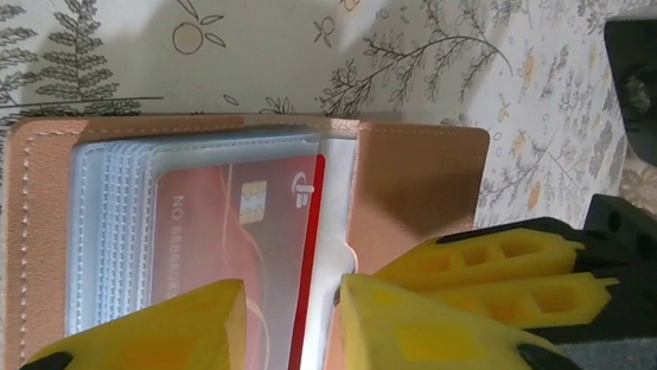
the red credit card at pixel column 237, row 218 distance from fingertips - 3 centimetres
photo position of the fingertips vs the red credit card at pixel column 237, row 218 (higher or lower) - lower
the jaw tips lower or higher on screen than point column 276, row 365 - higher
